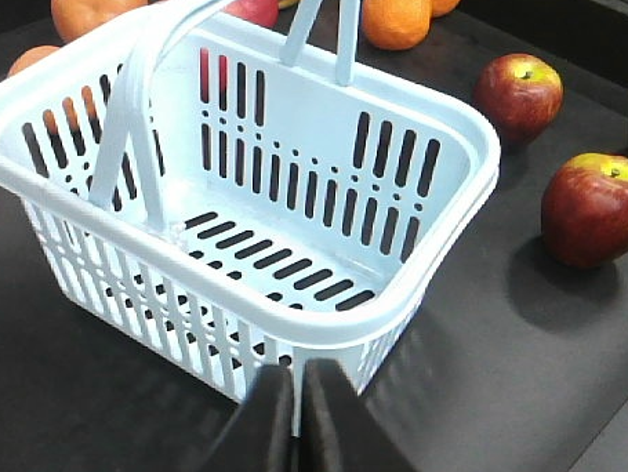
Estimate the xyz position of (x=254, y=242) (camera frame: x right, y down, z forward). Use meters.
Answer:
(-0.046, 0.005, 0.526)

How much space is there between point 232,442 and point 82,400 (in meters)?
0.372

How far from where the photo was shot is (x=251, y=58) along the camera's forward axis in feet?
1.515

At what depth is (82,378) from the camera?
0.436m

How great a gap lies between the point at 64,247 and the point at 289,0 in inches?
18.95

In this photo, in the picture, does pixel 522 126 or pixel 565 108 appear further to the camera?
pixel 565 108

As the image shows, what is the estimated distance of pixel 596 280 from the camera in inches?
20.48

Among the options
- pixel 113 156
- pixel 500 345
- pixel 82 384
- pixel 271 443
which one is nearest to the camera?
pixel 271 443

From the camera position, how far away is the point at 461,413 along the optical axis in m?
0.434

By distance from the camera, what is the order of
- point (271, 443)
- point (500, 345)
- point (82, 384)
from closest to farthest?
point (271, 443), point (82, 384), point (500, 345)

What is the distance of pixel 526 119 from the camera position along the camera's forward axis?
0.578 metres

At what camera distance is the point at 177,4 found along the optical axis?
0.921 feet

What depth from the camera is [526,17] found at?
756mm

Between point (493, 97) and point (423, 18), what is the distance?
170 millimetres

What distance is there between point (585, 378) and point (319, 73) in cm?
26.7

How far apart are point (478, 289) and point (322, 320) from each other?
247 mm

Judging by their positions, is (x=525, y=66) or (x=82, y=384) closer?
(x=82, y=384)

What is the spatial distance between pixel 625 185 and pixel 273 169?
10.15 inches

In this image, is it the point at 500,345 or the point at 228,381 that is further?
the point at 500,345

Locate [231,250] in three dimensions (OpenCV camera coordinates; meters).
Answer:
(-0.064, 0.012, 0.519)

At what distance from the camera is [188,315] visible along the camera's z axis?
0.375m

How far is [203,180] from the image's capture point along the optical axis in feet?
1.825

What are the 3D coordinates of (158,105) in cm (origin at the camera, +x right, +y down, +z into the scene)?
(-11.6, -9.7, 50.5)
